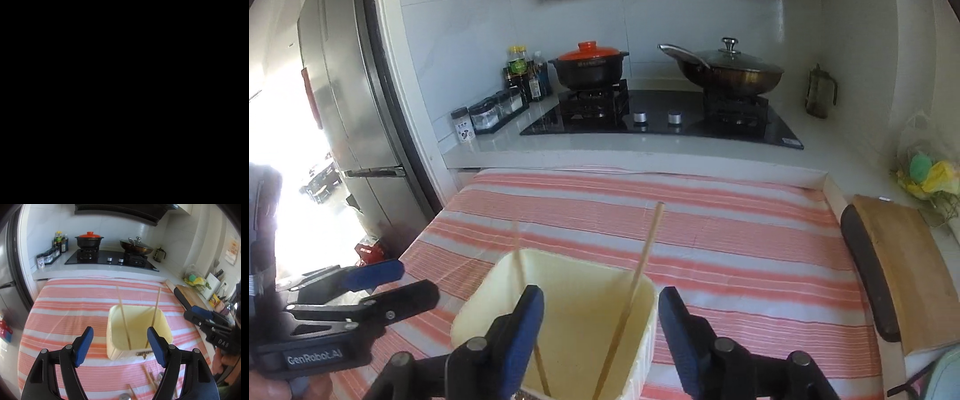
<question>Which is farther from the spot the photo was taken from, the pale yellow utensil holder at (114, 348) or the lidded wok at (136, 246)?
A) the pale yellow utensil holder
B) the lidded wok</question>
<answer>B</answer>
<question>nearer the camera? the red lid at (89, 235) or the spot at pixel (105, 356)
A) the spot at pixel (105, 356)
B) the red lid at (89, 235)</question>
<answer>A</answer>
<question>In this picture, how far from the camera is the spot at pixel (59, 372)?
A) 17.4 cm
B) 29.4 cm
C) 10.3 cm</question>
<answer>A</answer>
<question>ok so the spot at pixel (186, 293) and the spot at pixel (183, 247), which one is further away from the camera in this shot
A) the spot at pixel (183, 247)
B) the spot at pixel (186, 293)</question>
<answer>A</answer>
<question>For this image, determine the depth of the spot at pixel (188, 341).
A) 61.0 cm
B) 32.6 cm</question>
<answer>B</answer>
